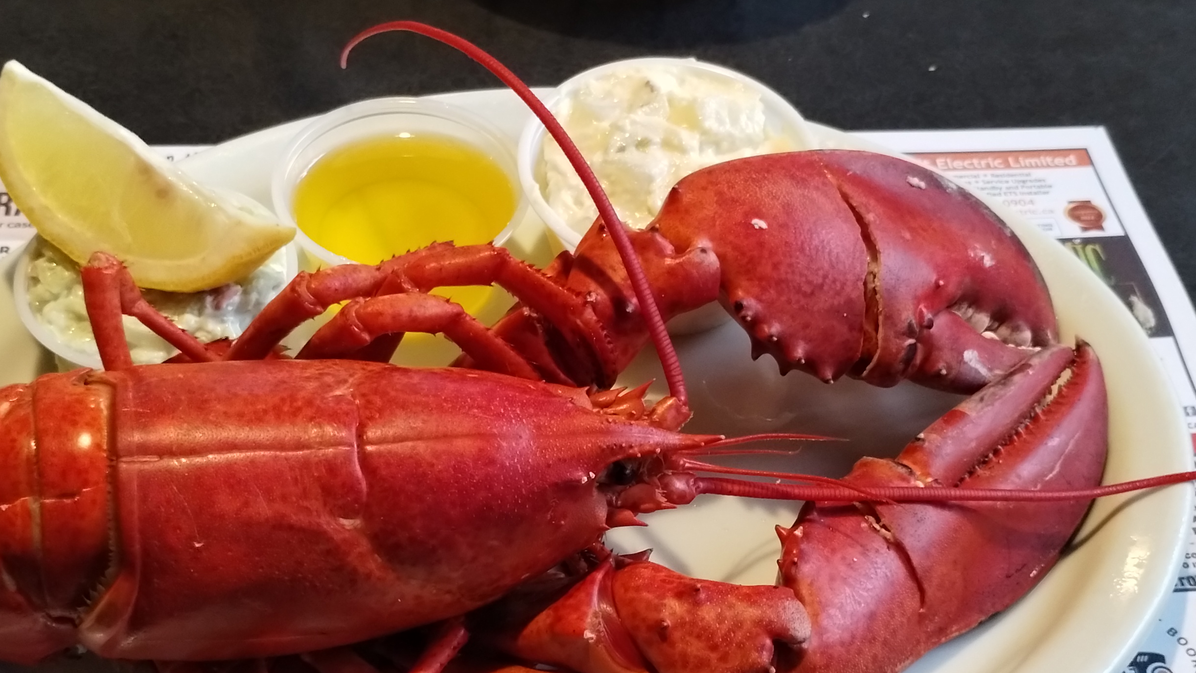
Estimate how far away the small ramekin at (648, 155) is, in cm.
40.4
